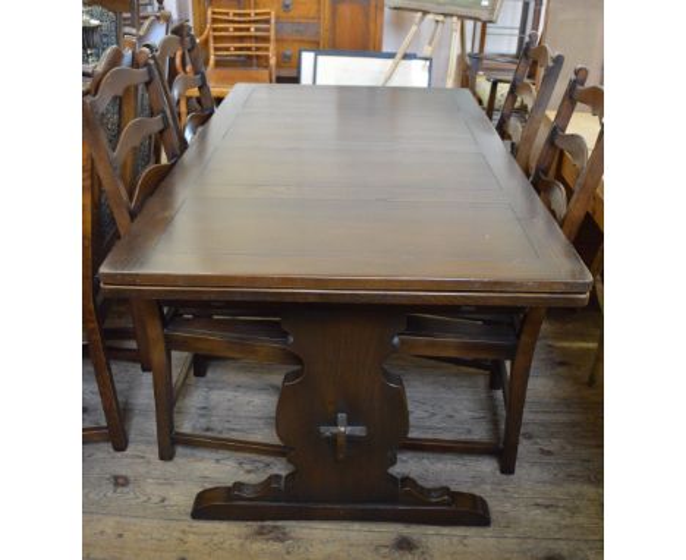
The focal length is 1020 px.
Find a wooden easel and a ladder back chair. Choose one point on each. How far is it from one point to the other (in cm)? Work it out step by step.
Wooden easel: pixel (431, 44), depth ≈ 433.6 cm
Ladder back chair: pixel (128, 207), depth ≈ 213.3 cm
Gap across the image ≈ 118.3 cm
Depth gap = 433.6 - 213.3 = 220.3 cm
Total distance = sqrt(gap across the image^2 + depth gap^2) = sqrt(118.3^2 + 220.3^2) = 250.1 cm
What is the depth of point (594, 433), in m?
2.54
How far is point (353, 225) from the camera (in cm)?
197.2
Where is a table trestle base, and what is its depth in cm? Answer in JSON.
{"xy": [334, 510], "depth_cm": 223.2}
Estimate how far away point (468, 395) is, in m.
2.67
